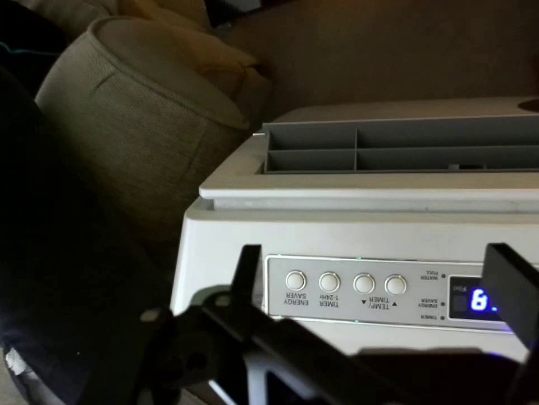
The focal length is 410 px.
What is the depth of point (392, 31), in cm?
101.6
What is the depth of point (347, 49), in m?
1.042
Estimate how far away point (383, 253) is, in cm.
30.0
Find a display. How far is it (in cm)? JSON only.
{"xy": [471, 305], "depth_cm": 28.9}
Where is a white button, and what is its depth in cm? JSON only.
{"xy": [396, 284], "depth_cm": 29.9}
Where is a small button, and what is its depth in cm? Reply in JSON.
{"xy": [296, 277], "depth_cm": 31.4}
